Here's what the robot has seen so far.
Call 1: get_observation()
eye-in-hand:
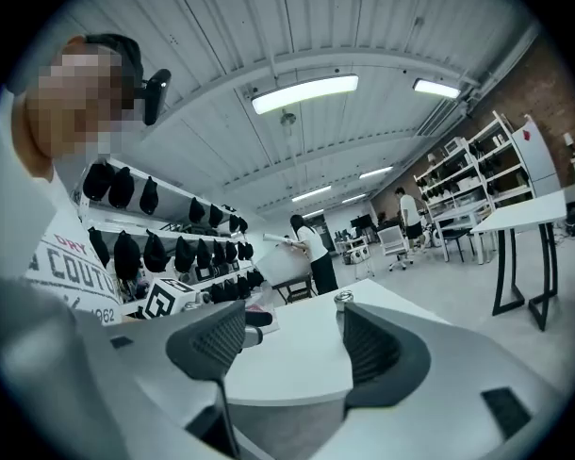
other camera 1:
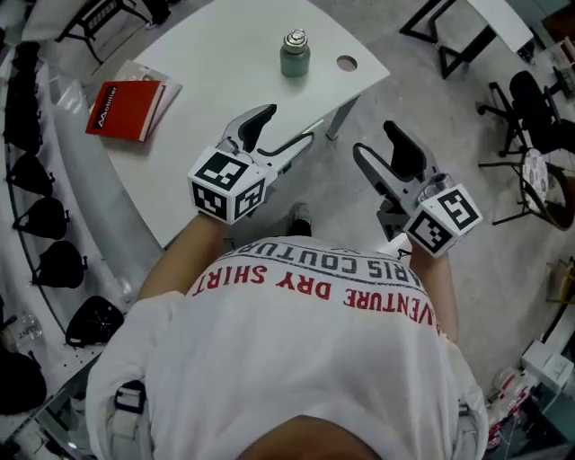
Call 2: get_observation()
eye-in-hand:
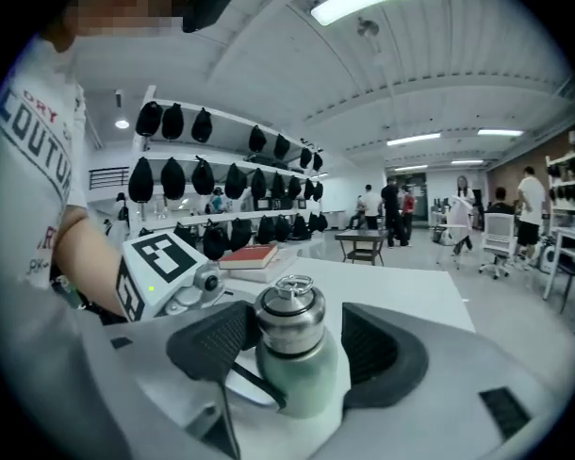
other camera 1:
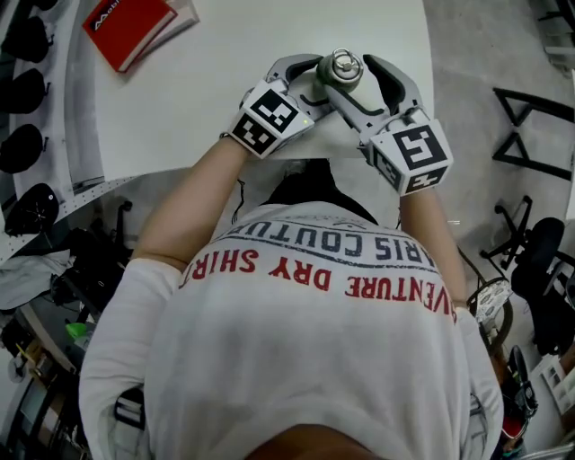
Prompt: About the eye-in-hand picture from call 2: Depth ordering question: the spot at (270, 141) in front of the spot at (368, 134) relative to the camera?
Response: yes

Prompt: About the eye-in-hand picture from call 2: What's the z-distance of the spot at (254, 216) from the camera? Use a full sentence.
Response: The spot at (254, 216) is at a depth of 3.8 feet.

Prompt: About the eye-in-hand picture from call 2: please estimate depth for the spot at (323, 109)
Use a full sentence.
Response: Judging by eye, the spot at (323, 109) is 6.8 feet from the camera.

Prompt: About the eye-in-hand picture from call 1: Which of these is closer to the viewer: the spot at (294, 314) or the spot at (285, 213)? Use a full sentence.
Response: For the spot at (294, 314) versus the spot at (285, 213), closer to the camera is the spot at (294, 314).

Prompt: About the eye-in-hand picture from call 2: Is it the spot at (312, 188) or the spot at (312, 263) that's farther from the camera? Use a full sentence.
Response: Depth comparison of the spot at (312, 188) and the spot at (312, 263): the farther is the spot at (312, 188).

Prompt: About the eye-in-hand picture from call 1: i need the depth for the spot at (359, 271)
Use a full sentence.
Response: The distance from the camera to the spot at (359, 271) is 10.7 feet.

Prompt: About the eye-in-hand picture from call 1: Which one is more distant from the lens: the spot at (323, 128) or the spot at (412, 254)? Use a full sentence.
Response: When the spot at (323, 128) and the spot at (412, 254) are compared by camera distance, the farther is the spot at (412, 254).

